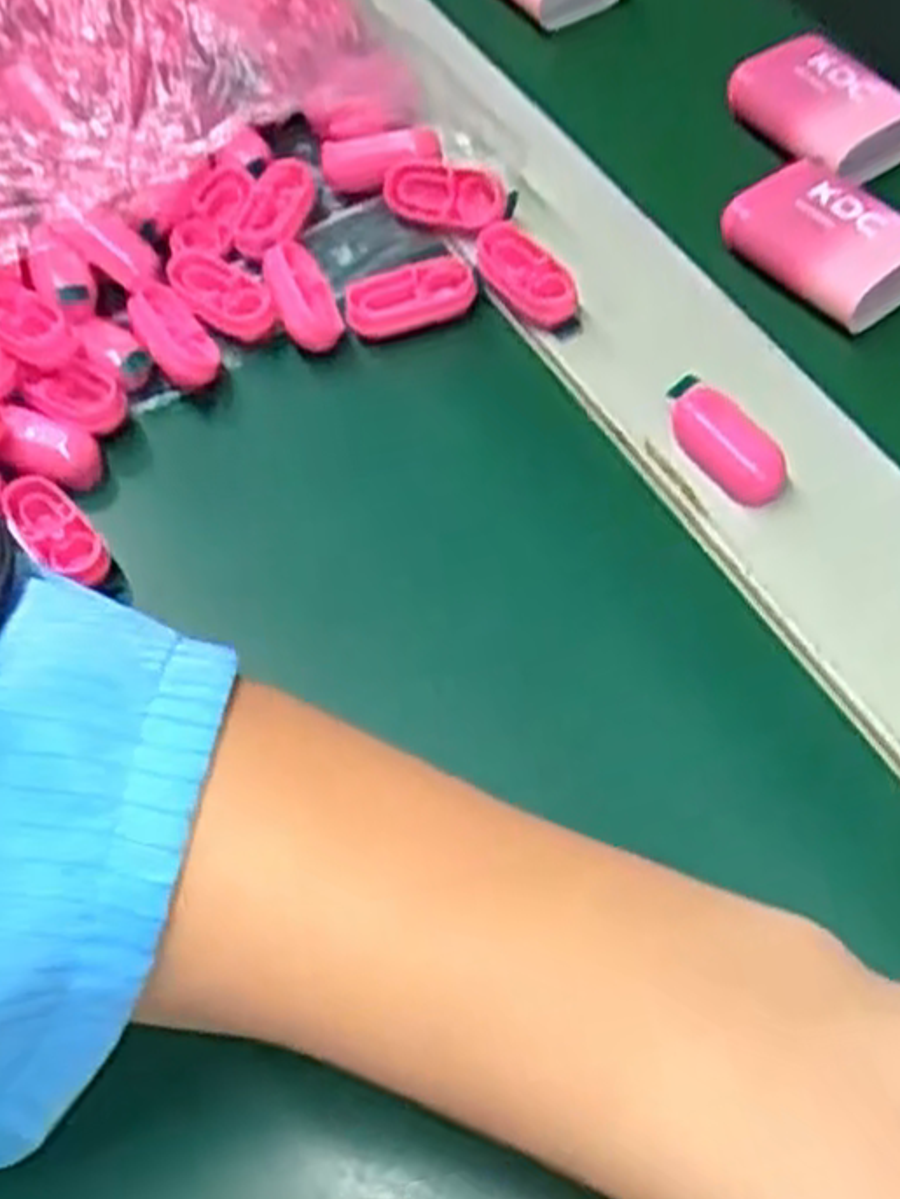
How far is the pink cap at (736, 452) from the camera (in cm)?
30.2
